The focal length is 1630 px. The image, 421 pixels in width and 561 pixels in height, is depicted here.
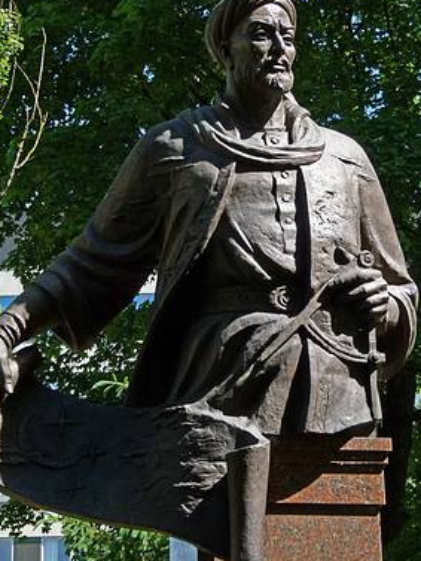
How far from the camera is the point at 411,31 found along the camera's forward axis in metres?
18.3

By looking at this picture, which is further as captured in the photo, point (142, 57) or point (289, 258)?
point (142, 57)

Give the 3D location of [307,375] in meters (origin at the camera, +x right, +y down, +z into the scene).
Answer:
(0.31, 0.30, 5.16)

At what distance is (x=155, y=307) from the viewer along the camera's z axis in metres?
5.49

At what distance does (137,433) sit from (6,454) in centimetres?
43

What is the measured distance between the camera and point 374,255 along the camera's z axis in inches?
221

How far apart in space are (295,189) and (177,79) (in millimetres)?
13023

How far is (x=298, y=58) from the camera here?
17398mm

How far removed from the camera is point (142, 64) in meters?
18.3

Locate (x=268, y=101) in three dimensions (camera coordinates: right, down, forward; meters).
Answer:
(0.20, -0.61, 5.58)

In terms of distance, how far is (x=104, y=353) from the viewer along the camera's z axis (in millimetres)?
17650

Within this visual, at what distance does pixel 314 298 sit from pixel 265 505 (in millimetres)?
696

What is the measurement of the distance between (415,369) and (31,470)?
35.4 feet

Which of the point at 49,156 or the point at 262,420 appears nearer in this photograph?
the point at 262,420

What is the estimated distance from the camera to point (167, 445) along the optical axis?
517 centimetres

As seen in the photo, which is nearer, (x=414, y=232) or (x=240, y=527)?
(x=240, y=527)

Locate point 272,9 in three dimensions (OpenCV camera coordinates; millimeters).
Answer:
(214, -927, 5572)

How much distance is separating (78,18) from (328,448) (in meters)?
15.1

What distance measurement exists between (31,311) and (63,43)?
14.9 m

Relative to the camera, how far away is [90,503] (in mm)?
5257

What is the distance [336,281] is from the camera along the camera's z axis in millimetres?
5251
